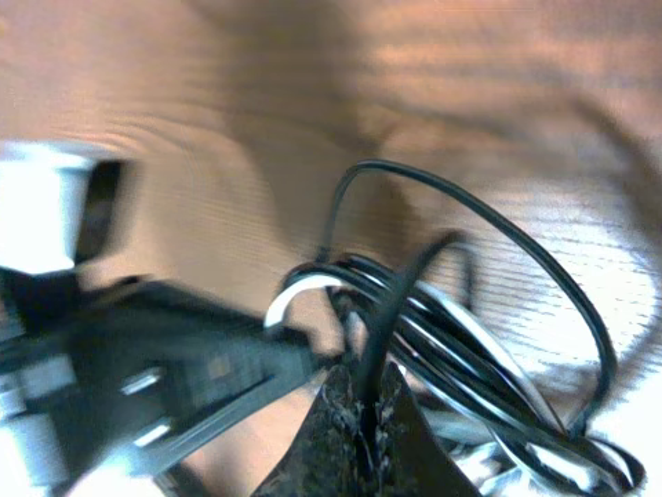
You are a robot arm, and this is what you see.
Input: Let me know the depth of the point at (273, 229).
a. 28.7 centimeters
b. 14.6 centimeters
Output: a.
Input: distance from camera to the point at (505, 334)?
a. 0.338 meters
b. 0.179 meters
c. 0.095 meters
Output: b.
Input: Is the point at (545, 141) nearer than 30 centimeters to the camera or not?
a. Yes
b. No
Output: a.
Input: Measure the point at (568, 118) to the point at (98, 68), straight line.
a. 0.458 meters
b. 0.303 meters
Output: a.
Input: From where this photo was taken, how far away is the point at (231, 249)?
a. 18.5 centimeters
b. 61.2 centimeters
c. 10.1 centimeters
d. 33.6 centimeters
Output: d.
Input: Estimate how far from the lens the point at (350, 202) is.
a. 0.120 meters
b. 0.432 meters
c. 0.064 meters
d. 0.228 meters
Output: d.
